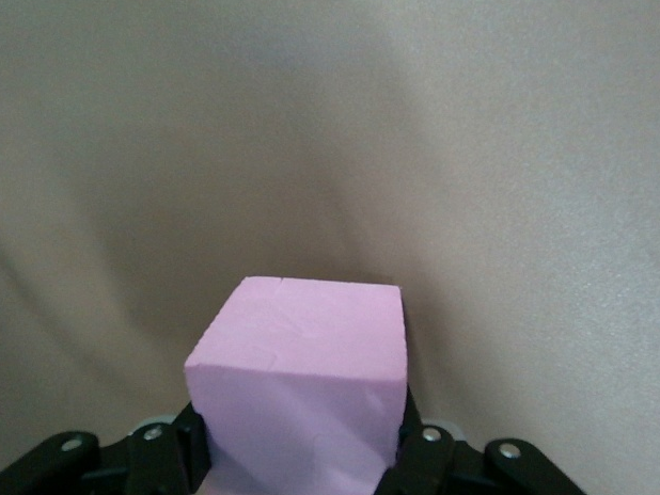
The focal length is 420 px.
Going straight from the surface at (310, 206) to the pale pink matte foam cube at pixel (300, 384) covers 8.3 cm.
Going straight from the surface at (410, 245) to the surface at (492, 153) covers 4.7 cm.
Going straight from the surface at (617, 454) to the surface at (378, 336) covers 11.9 cm.
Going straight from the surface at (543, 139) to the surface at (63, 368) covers 26.1 cm.
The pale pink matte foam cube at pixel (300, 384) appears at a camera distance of 11.6 cm.
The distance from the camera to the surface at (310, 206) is 17.6 cm.
